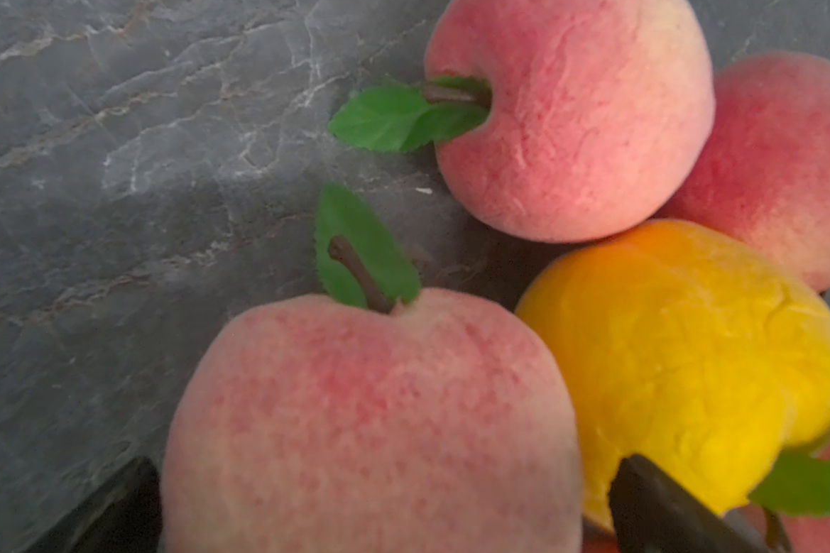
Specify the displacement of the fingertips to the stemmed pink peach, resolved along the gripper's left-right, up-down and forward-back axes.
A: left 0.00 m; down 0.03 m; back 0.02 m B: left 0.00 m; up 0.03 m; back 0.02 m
B
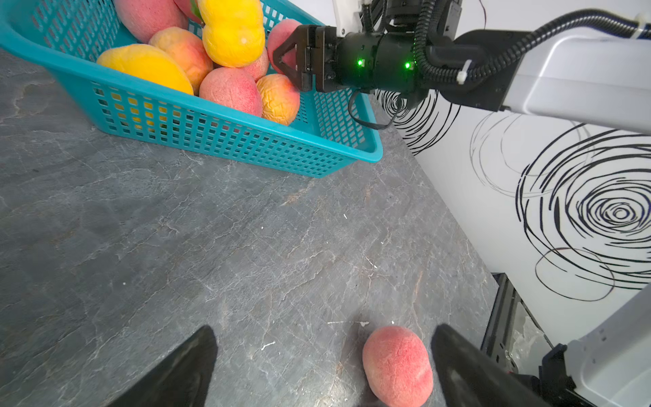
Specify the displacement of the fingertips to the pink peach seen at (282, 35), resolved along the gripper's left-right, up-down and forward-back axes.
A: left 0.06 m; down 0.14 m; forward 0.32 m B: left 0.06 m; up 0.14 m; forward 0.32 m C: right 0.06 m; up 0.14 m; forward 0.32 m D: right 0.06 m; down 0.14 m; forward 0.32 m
B
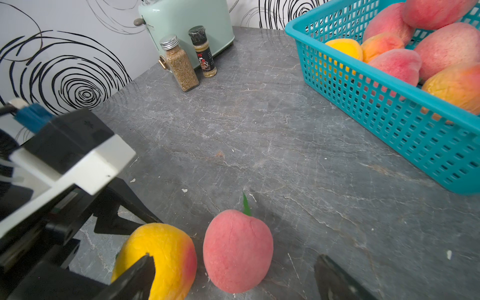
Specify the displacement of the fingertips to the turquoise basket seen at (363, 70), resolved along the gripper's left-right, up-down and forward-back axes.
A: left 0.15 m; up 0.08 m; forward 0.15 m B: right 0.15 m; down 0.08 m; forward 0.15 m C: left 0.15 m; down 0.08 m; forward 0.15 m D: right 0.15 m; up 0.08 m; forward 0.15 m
D
